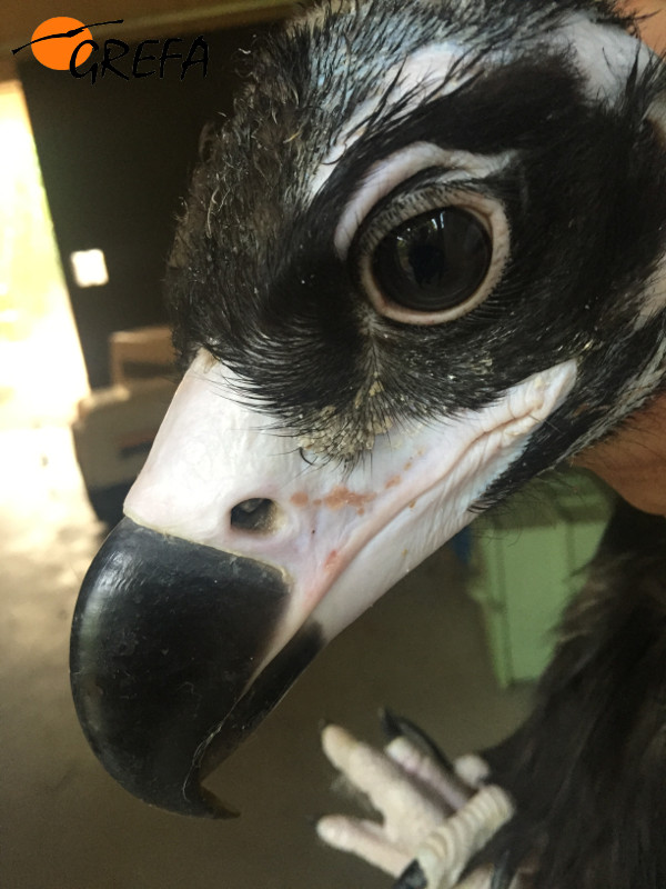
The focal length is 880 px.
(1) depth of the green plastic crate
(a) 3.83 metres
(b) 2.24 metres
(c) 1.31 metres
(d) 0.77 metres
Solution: c
